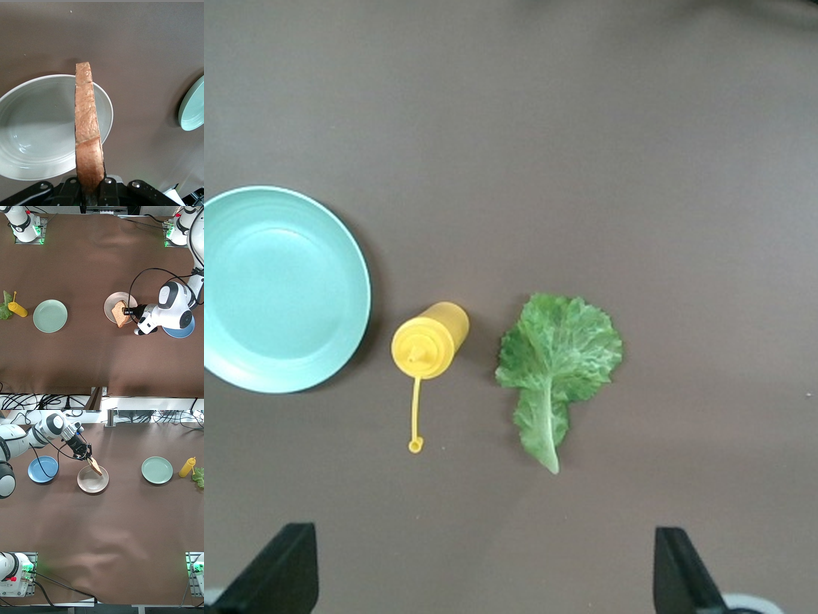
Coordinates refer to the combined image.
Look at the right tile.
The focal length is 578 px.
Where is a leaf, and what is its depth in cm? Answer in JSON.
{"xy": [559, 351], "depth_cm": 56.3}
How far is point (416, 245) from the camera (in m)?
0.567
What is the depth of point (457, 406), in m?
0.594
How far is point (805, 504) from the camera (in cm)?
60.7
